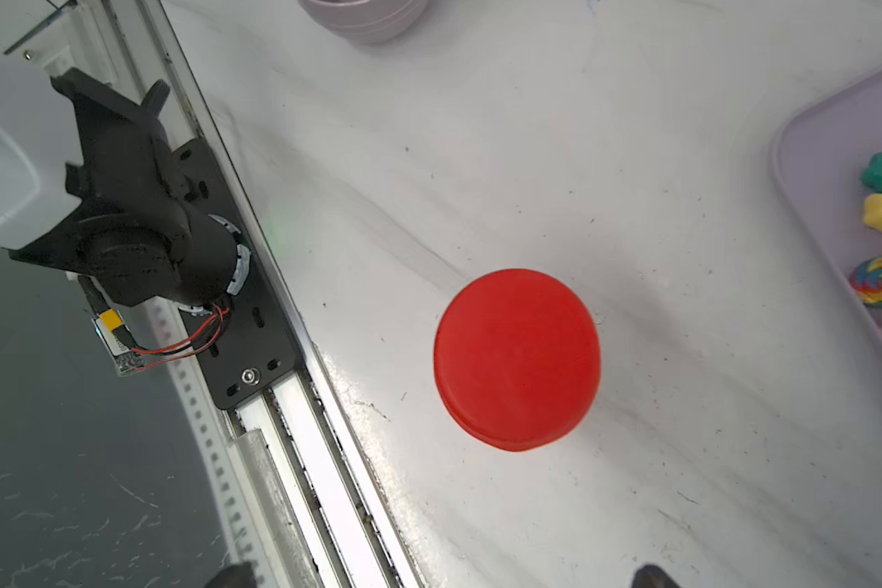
- Grasp planning: width of the red-lidded jar?
Options: 1.5 centimetres | 3.1 centimetres | 6.4 centimetres
- 6.4 centimetres
- Depth estimate for the red-lidded jar, please.
Options: 40.0 centimetres | 12.0 centimetres | 26.8 centimetres | 17.9 centimetres
- 17.9 centimetres
